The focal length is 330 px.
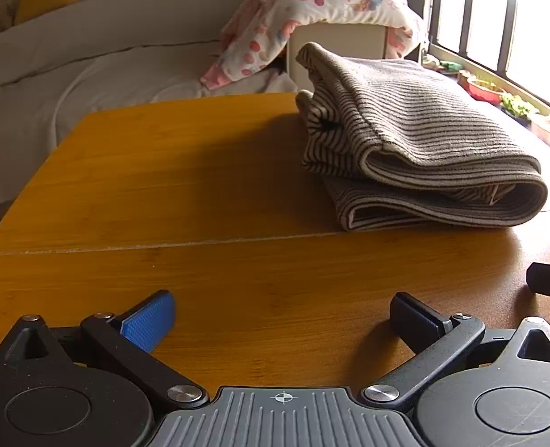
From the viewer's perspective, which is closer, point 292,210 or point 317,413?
point 317,413

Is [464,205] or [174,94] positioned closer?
[464,205]

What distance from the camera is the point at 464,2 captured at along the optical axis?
249.9cm

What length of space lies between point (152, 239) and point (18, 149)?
0.875 meters

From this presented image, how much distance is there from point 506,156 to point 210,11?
131.7 centimetres

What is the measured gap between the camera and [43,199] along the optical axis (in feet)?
0.763

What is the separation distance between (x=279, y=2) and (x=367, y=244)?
24.76 inches

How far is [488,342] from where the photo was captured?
80 mm

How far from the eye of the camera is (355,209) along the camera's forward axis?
18.8 cm

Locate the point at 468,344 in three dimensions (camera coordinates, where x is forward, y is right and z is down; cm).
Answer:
(7.6, 5.3, 3.4)

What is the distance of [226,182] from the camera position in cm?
24.5

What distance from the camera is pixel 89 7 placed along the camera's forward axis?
106.6 cm

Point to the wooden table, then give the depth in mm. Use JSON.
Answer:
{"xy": [192, 170], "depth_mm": 259}

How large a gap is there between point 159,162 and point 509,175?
268mm

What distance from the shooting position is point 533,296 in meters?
0.153

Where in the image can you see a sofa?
(58, 67)

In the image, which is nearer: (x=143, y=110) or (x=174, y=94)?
(x=143, y=110)

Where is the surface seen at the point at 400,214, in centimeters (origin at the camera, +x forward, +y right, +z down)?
(20.0, 7.9, -0.6)

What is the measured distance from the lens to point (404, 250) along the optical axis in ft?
0.614
